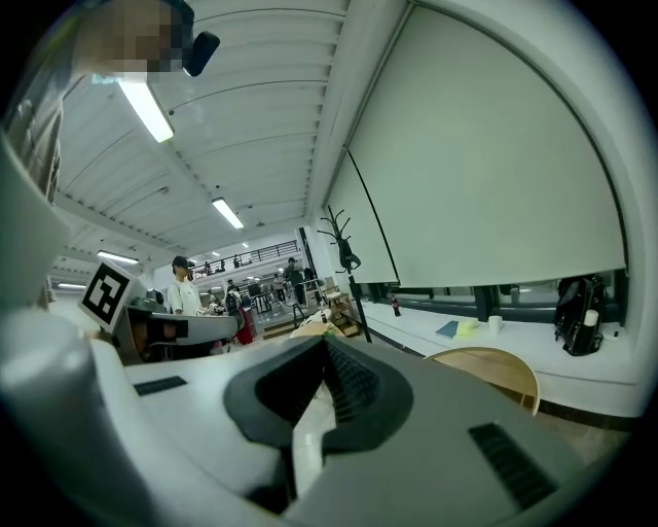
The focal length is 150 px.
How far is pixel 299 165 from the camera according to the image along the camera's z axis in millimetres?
2343

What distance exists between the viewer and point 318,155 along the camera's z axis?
208.6cm

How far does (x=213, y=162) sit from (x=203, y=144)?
0.325 meters

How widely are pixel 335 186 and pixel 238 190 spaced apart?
1724mm

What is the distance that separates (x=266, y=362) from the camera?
0.069 meters

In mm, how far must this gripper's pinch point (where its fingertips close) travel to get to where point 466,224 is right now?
1138

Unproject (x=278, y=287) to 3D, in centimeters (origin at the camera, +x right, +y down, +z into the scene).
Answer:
(-145.9, 76.7, 453.1)

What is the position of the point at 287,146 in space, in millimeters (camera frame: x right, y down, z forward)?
(-556, -1640, 1876)

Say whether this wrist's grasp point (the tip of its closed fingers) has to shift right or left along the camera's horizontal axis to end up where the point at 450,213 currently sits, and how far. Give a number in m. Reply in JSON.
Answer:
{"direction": "right", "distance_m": 0.838}

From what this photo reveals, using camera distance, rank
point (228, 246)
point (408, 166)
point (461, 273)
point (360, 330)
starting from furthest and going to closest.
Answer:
point (228, 246) > point (360, 330) > point (408, 166) > point (461, 273)

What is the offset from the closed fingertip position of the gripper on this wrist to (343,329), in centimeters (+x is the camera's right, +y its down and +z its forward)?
(27.8, 100.5, 220.1)

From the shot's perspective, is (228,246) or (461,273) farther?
(228,246)

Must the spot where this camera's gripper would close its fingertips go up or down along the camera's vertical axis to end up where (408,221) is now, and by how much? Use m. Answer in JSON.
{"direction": "up", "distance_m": 0.409}

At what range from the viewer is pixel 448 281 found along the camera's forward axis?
3.258 feet

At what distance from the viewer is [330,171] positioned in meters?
2.325

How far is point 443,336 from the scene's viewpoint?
2.929 feet

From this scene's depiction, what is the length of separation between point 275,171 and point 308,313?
281.6 centimetres

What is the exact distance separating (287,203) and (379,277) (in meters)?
2.683

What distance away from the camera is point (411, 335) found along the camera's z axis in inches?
50.12

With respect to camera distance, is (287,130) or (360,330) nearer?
(287,130)

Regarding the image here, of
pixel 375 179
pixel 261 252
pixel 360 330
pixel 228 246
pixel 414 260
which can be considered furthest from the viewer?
pixel 261 252

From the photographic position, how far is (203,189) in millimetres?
1927

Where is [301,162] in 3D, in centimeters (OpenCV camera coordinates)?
(-40.8, -165.0, 229.0)

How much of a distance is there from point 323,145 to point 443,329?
245.7cm

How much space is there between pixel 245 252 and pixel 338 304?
10.645 feet

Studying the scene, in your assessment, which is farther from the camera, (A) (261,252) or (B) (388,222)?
(A) (261,252)

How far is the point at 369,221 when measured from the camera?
1.854 metres
